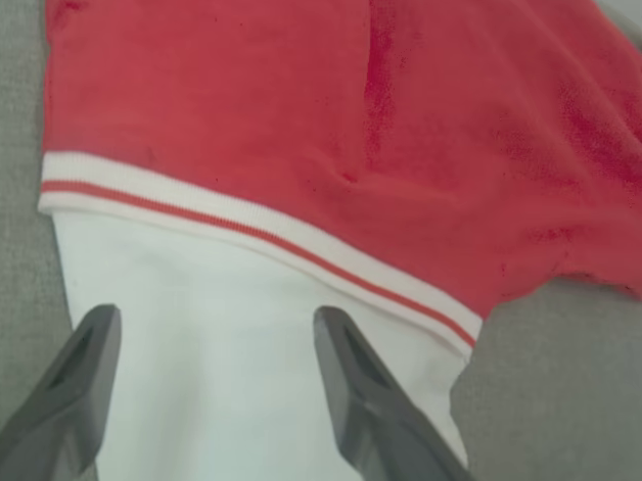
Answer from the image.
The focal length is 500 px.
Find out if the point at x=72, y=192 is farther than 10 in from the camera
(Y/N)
N.
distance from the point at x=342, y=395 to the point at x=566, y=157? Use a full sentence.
The vector from the point at x=342, y=395 to the point at x=566, y=157 has a length of 8.8 in.
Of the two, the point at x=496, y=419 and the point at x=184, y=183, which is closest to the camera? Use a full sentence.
Between the point at x=496, y=419 and the point at x=184, y=183, the one that comes first in depth is the point at x=184, y=183.
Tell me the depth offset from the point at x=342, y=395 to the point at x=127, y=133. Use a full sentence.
Seen from the camera, the point at x=127, y=133 lies further off than the point at x=342, y=395 by about 2.4 in.
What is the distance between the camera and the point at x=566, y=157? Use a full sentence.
The photo places the point at x=566, y=157 at a depth of 10.7 in.
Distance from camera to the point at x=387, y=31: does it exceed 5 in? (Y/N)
Y.
